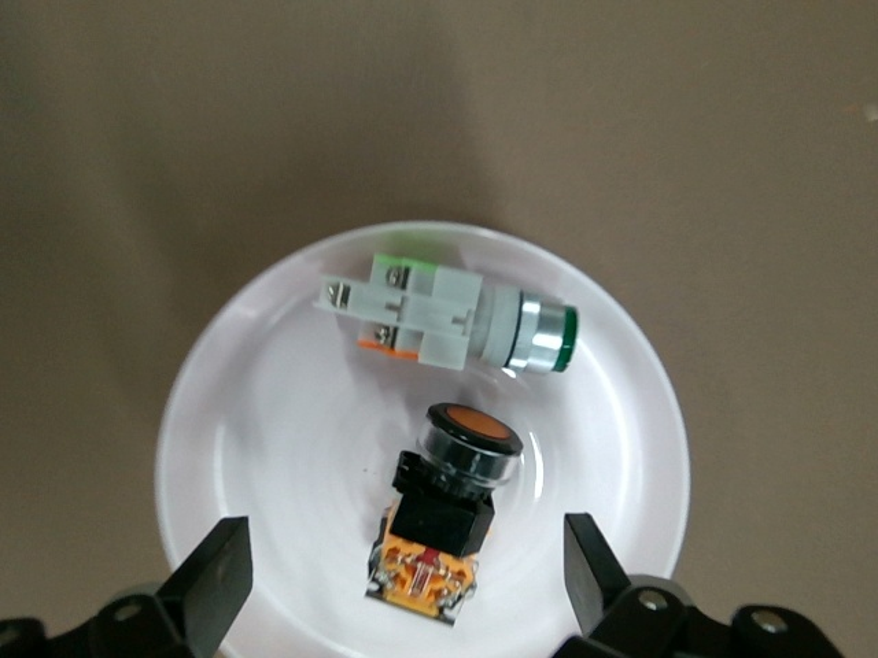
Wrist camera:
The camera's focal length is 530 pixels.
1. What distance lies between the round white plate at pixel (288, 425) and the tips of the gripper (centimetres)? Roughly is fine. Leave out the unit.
6
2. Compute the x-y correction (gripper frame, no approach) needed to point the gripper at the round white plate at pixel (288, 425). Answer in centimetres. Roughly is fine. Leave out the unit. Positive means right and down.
[-5, -2]
